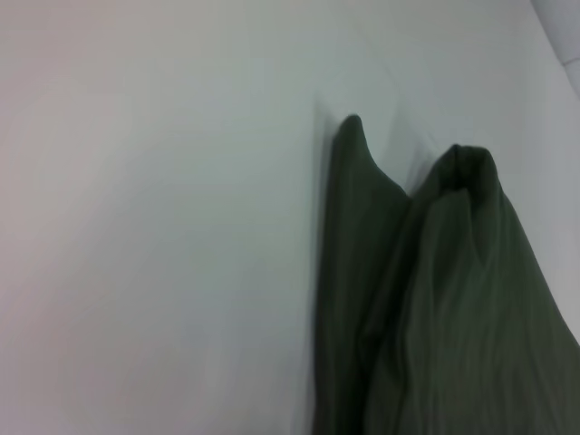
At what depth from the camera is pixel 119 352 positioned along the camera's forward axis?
151 mm

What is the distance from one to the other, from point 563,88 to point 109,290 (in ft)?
2.903

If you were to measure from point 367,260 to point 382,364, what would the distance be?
5.0 centimetres

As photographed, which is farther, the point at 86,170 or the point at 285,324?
the point at 285,324

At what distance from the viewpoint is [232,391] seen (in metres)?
0.179

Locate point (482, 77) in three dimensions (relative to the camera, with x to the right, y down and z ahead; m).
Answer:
(0.186, -0.135, 0.522)

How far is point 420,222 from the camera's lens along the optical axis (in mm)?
300

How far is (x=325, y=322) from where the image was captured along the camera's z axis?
0.736 feet

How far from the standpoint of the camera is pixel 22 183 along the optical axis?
0.143 m

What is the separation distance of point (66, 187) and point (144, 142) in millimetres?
34

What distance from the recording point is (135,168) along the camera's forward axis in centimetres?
17.3

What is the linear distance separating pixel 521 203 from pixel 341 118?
0.966 feet

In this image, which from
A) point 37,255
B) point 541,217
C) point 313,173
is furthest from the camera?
point 541,217

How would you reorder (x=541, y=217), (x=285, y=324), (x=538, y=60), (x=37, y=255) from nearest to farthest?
(x=37, y=255), (x=285, y=324), (x=541, y=217), (x=538, y=60)

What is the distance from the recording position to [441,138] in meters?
0.396

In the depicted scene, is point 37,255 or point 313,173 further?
point 313,173

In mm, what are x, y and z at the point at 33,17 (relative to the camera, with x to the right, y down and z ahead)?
(-71, -58, 159)

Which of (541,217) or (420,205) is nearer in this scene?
(420,205)

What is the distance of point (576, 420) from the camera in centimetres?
42.3

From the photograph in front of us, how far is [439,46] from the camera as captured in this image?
0.448 metres

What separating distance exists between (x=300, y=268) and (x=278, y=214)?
0.024 meters

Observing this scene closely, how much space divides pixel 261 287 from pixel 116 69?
0.295ft

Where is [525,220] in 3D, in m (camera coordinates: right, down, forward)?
(0.218, 0.000, 0.504)
